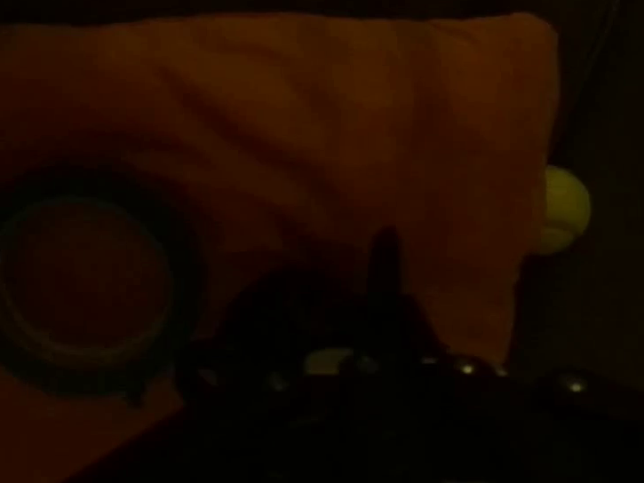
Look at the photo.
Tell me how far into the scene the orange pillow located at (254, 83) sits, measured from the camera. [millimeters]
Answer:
The camera is 301 mm from the orange pillow located at (254, 83).
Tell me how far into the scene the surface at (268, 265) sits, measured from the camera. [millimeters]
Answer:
The camera is 312 mm from the surface at (268, 265).
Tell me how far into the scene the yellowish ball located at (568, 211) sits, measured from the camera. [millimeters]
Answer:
The camera is 434 mm from the yellowish ball located at (568, 211).
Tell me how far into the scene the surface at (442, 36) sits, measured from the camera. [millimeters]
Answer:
The camera is 343 mm from the surface at (442, 36).
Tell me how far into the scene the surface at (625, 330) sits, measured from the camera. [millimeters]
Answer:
The camera is 441 mm from the surface at (625, 330).
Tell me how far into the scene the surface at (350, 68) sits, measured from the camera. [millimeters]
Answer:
The camera is 318 mm from the surface at (350, 68).
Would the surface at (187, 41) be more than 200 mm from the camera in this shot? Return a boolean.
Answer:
True
